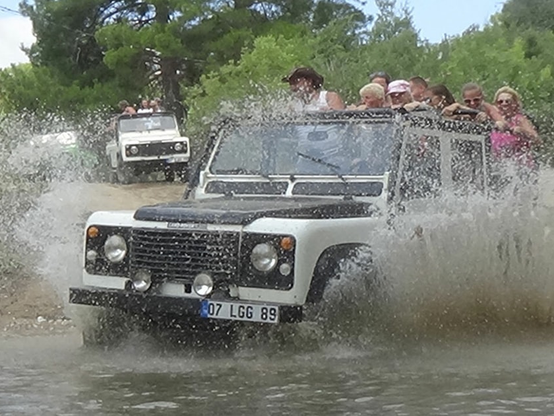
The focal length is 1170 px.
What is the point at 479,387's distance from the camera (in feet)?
20.7

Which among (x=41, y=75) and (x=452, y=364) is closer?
(x=452, y=364)

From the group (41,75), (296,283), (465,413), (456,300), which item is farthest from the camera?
(41,75)

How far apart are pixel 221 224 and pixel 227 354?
3.09ft

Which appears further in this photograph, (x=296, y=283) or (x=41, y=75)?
(x=41, y=75)

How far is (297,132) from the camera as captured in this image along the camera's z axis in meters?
8.04

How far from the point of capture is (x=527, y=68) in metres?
23.2

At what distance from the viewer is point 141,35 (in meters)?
30.5

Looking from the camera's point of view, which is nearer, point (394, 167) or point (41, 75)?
point (394, 167)

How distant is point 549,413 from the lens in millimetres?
5613

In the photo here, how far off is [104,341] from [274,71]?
15.3m

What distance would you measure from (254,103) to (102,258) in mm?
2598

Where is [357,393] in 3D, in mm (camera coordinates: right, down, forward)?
(419, 968, 6129)

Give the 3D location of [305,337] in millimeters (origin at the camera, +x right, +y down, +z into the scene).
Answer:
(171, 786, 7133)

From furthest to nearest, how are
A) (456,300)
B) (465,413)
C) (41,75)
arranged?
(41,75), (456,300), (465,413)

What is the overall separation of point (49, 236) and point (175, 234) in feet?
9.08

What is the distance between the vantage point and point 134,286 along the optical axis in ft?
23.4

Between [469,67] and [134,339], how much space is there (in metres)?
15.7

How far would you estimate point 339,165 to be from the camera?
25.4 ft

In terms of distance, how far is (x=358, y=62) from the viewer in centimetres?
2236

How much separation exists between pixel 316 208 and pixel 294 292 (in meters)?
0.58

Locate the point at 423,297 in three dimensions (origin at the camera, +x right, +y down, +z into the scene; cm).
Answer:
(95, 58, 756)

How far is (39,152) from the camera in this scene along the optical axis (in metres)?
12.7
